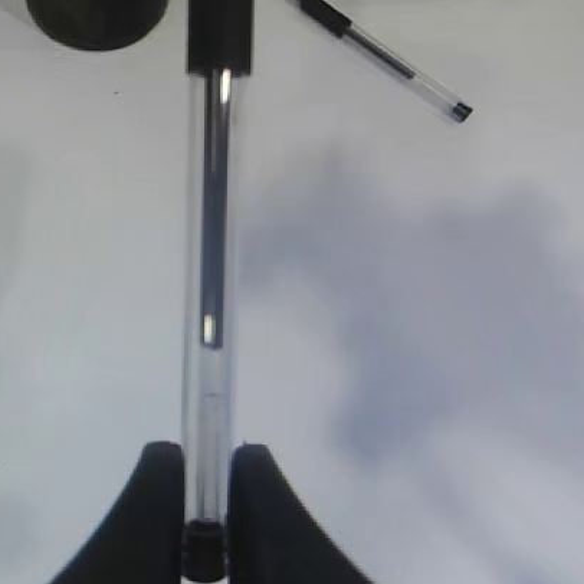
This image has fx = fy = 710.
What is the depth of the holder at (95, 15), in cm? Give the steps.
True span: about 6.9 cm
Edges: (32, 20), (160, 20)
Span in the image = 160 - 32 = 128 px
Depth = focal length * true span / span in the image = 710 * 6.9 / 128 = 38.3 cm
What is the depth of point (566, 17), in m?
0.41
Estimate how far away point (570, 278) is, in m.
0.36
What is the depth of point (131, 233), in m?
0.36
